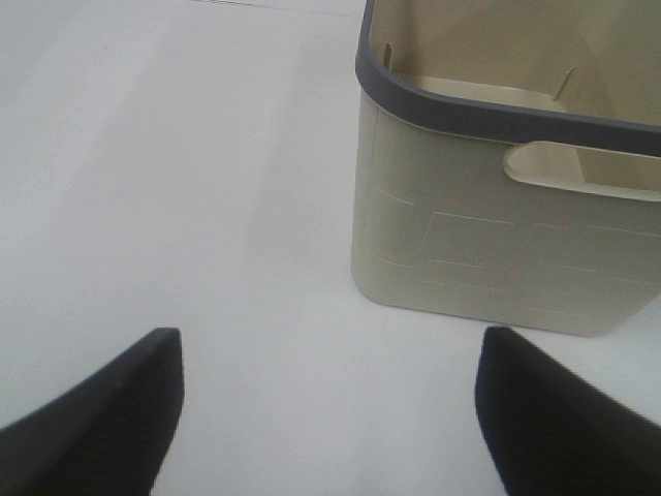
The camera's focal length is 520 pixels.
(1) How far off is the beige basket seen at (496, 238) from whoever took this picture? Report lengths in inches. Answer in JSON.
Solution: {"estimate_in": 12.3}
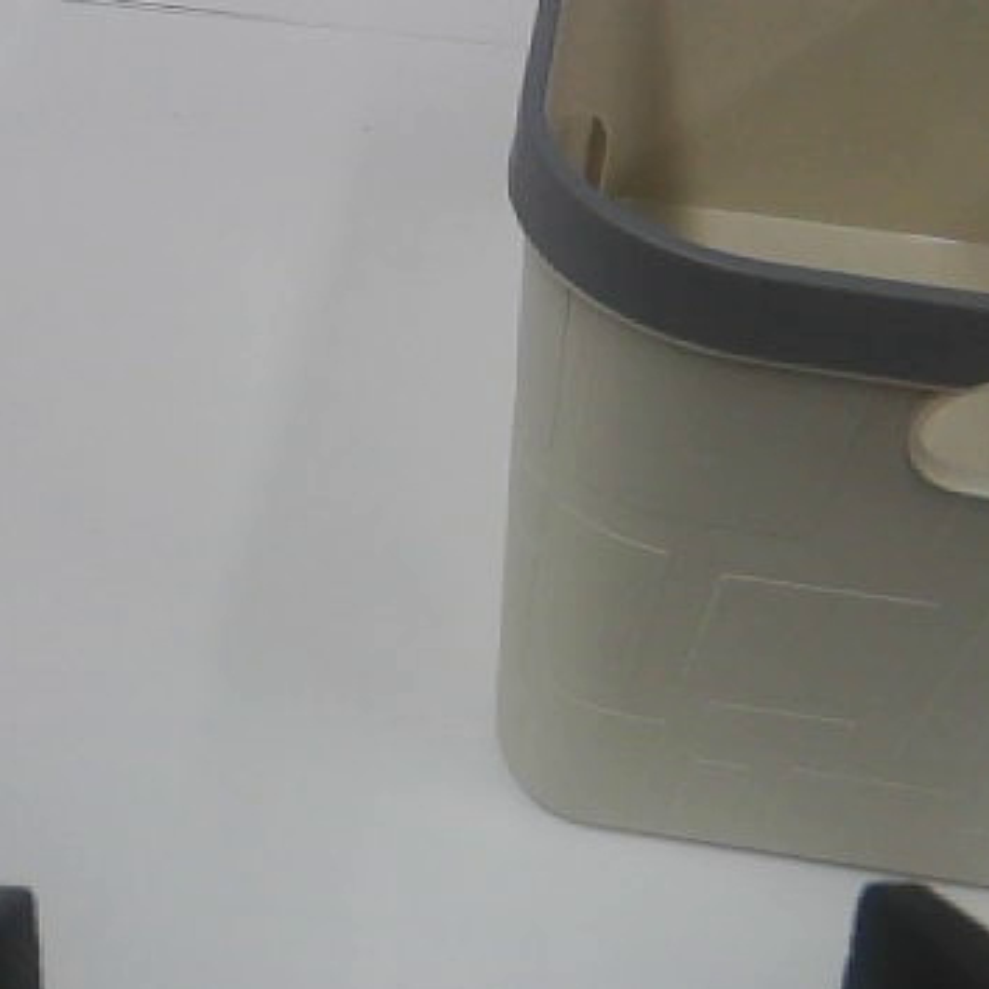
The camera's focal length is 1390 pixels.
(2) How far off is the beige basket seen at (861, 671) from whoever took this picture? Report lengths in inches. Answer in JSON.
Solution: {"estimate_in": 12.7}
